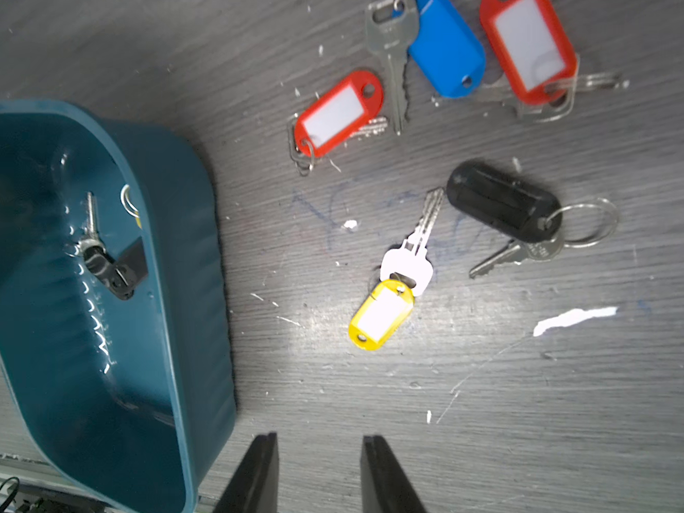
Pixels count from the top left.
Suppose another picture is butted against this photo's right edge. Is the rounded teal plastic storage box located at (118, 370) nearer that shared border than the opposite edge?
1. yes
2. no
2.
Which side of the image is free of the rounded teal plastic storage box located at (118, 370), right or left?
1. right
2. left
1.
